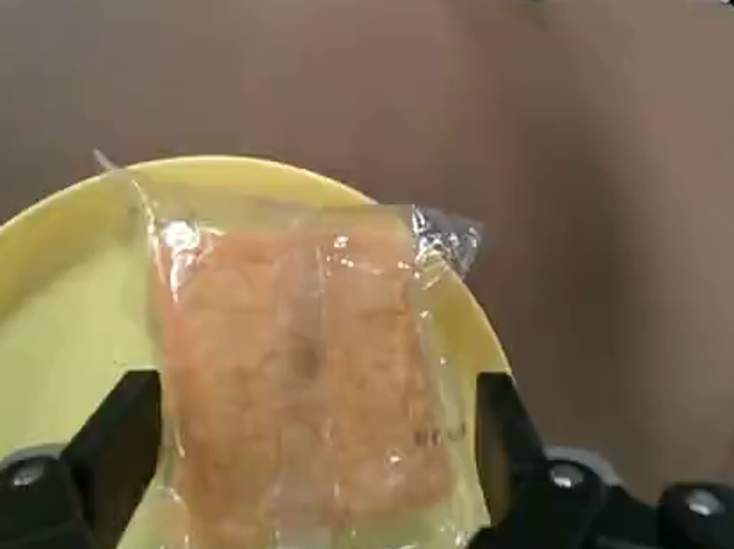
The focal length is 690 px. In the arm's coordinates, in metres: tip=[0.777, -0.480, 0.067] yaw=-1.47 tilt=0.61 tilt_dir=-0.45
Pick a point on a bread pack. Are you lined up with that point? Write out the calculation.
Bread pack: pixel (303, 342)
Where the gripper would land if it went straight down: (306, 398)
Gap right in the image ~ -0.002 m
Gap up in the image ~ 0.013 m
Image right, in the arm's axes = (cos(yaw), sin(yaw)) = (cos(-1.47), sin(-1.47)) = (0.101, -0.995)
Image up, in the arm's axes = (-sin(yaw), cos(yaw)) = (0.995, 0.101)
Move = gap right * image right + gap up * image up = -0.002 * (0.101, -0.995) + 0.013 * (0.995, 0.101) = (0.013, 0.003) m
New position = tip + move = (0.777, -0.480) + (0.013, 0.003) = (0.790, -0.477) m
Length of the move = sqrt(0.013**2 + 0.003**2) = 0.013 m
Lined up (within 0.02 m)? 0.013 < 0.02, so yes
